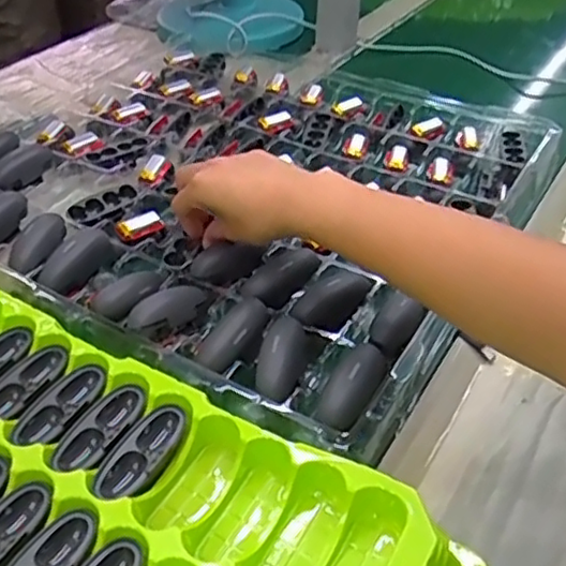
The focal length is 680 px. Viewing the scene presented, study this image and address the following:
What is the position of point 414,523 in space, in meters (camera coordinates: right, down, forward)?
(0.059, 0.109, 0.308)

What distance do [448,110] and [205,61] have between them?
287mm

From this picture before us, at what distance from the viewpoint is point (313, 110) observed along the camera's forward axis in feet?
2.314

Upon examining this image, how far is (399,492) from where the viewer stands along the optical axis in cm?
32.2

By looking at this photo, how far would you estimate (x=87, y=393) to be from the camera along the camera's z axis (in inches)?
15.39

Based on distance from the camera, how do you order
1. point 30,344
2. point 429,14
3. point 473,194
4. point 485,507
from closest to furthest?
point 485,507 → point 30,344 → point 473,194 → point 429,14

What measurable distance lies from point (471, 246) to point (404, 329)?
0.346ft

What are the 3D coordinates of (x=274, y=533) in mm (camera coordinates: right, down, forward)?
(-4, 122, 329)

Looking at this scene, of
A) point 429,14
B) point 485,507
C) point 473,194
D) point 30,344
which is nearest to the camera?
point 485,507

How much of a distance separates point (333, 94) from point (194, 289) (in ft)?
1.182

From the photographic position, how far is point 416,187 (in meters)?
0.597

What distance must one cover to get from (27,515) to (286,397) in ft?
0.516

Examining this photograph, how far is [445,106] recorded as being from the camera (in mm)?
694

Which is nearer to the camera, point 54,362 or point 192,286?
point 54,362

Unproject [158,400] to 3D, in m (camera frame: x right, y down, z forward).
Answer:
(-0.071, 0.067, 0.380)

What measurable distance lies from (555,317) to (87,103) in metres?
0.576

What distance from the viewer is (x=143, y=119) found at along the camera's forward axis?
681 millimetres

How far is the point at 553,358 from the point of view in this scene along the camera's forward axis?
0.317m

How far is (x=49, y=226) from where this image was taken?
514mm

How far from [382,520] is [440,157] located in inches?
15.54

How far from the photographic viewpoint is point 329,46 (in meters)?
0.852

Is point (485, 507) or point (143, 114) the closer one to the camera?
point (485, 507)
